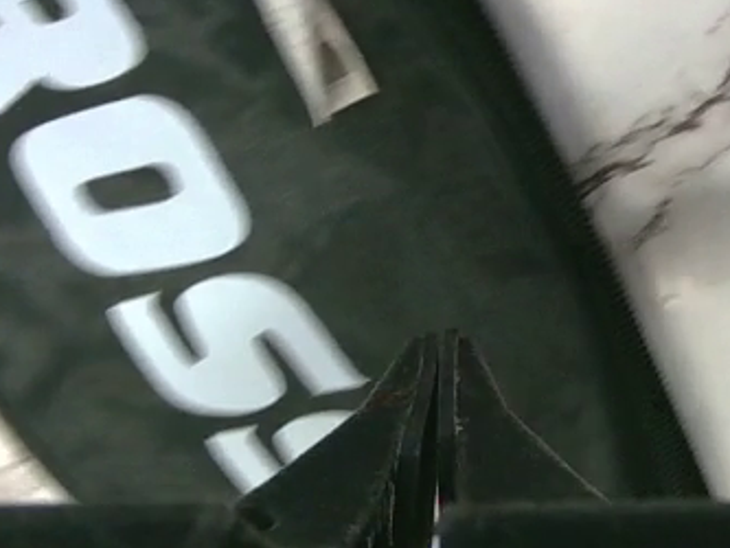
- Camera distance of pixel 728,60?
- That's 5.9 in.
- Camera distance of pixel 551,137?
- That's 6.7 in.
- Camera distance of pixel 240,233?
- That's 8.4 in.
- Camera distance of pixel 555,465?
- That's 3.5 in.
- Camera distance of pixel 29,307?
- That's 10.1 in.
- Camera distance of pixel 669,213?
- That's 6.5 in.
